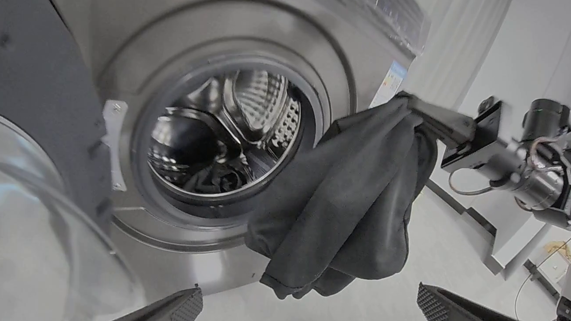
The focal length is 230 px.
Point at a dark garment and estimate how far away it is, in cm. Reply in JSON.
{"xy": [330, 224], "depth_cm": 23.1}
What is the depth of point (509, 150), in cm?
18.6
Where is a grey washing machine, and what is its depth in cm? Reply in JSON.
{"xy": [230, 17], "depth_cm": 22.5}
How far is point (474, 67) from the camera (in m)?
1.769
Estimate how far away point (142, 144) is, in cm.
25.2
